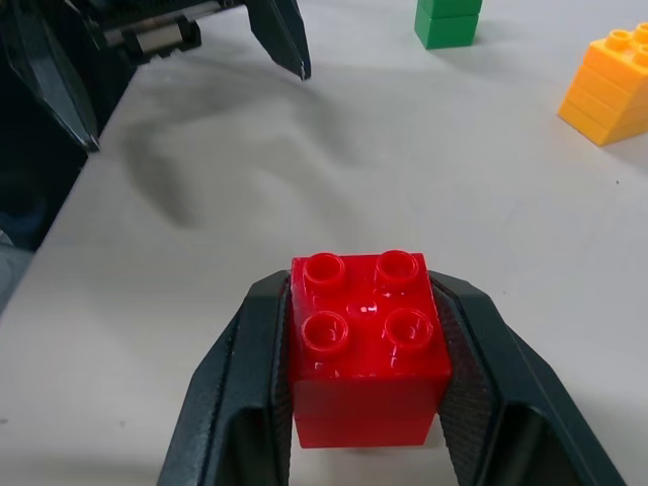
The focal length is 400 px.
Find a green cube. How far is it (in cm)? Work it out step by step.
Pixel: (453, 30)
Opposite edges: (415, 25), (474, 36)
Apparent size = √((474 − 415)² + (36 − 25)²) = 60 px
Physical size ≈ 3.6 cm
Depth = focal length × physical size / apparent size = 400 × 3.6 / 60 = 24.0 cm
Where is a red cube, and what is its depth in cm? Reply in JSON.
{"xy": [372, 370], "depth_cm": 7.1}
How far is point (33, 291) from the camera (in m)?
0.151
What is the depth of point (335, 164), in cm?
18.6
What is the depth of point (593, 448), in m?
0.056
